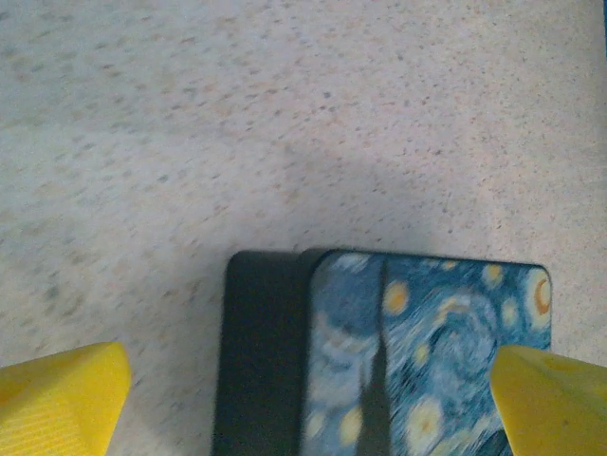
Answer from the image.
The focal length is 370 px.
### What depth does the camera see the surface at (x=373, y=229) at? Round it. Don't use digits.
Twenty-four centimetres.

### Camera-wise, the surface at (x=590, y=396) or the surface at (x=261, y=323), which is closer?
The surface at (x=590, y=396).

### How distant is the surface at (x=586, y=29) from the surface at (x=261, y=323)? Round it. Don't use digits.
Fifty-seven centimetres.

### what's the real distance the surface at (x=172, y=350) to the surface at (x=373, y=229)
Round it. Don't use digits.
Fourteen centimetres.

